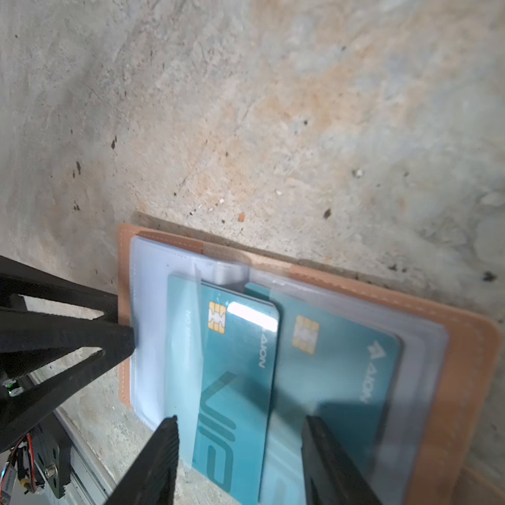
Question: How much further along its pointing direction must the tool tip go to reach the level of the teal VIP credit card at x=234, y=384? I need it in inches. Roughly is fine.
Answer: 1in

